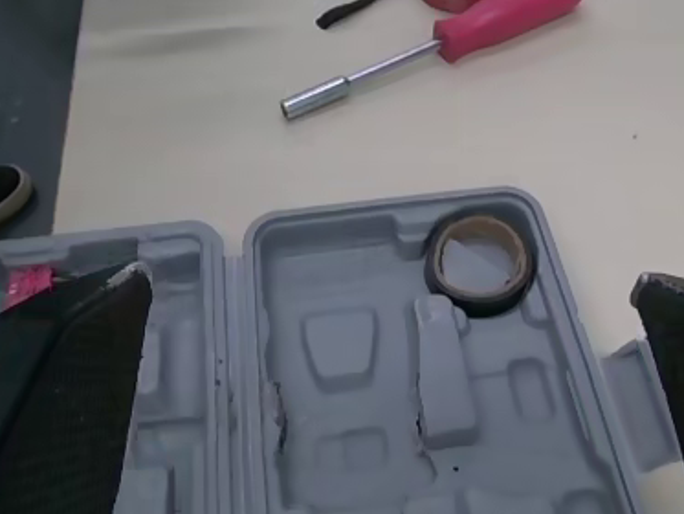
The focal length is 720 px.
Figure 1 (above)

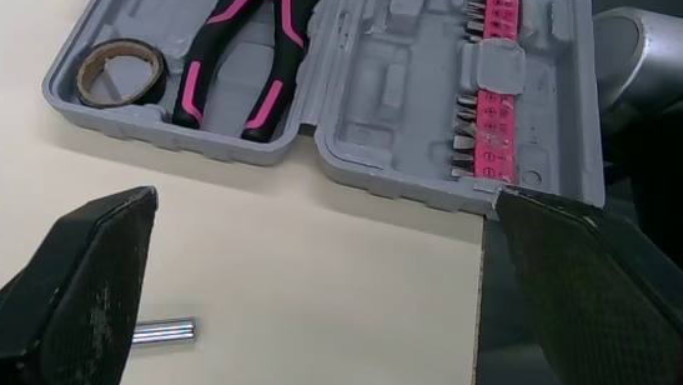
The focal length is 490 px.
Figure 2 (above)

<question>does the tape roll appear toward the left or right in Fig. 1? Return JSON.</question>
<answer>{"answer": "right"}</answer>
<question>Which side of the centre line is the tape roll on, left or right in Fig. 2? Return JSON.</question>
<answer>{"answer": "left"}</answer>
